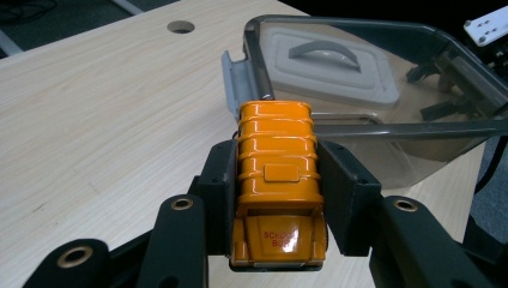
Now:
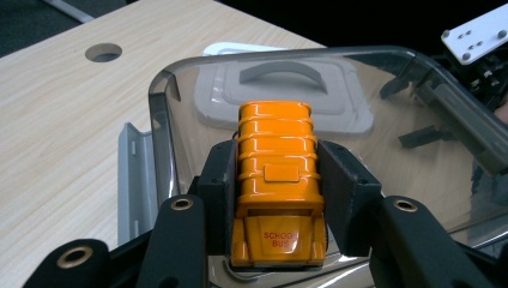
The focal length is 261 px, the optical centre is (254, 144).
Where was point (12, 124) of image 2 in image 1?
[119, 68]
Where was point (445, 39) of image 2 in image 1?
[466, 27]
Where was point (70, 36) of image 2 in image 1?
[155, 13]
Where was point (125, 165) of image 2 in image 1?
[227, 72]
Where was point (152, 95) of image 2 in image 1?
[247, 32]
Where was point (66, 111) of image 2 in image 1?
[155, 63]
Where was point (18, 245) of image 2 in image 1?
[129, 142]
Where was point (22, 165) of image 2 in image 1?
[127, 94]
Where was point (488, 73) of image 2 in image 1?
[499, 53]
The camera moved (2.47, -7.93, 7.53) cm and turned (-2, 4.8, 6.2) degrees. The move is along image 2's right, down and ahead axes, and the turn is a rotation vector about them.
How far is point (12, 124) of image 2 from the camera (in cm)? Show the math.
Same point in image 1: (119, 68)
Lens distortion: small
With the camera's turn undone = (119, 68) rotated by (2, -4.8, -6.2) degrees = (80, 71)
Shift in x = 80 - 12 = 68 px
Pixels from centre = 80 - 254 = -174 px
Depth = (focal length × move right - pixels from centre × move ahead) / shift = (261 × 2.47 - (-174) × 7.53) / 68 = (644.67 - (-1310.22)) / 68 = 1954.89 / 68 = 28.7 cm
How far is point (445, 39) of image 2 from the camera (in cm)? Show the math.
Same point in image 1: (466, 27)
Lens distortion: small
With the camera's turn undone = (466, 27) rotated by (2, -4.8, -6.2) degrees = (422, 3)
Shift in y = 3 - 39 = -36 px
Pixels from centre = 3 - 144 = -141 px
Depth = (focal length × move down - pixels from centre × move ahead) / shift = (261 × (-7.93) - (-141) × 7.53) / (-36) = (-2069.73 - (-1061.73)) / (-36) = -1008 / (-36) = 28.0 cm
